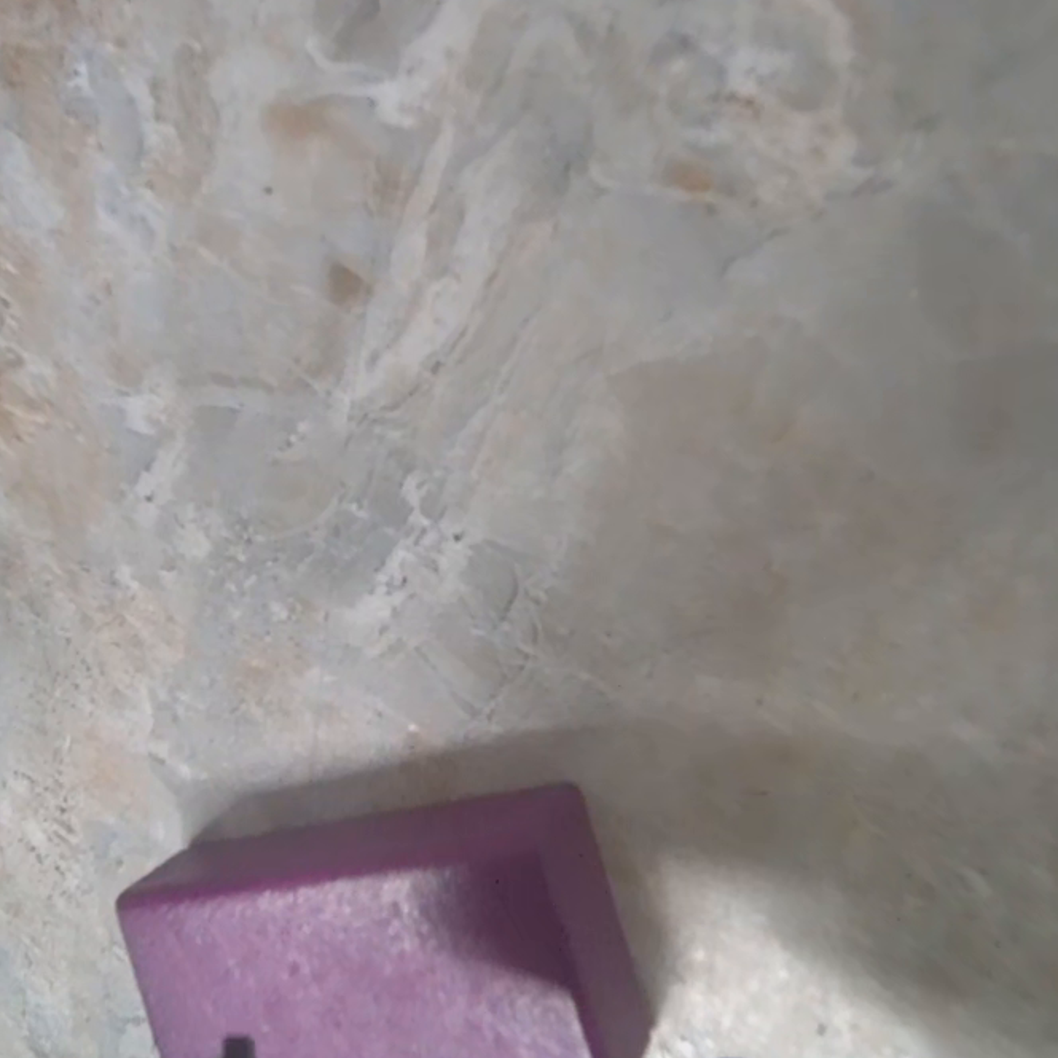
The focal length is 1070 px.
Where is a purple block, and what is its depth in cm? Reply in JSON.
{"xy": [408, 945], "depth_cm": 11.4}
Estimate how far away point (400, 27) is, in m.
0.119
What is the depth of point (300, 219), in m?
0.128
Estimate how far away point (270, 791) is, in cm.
14.3
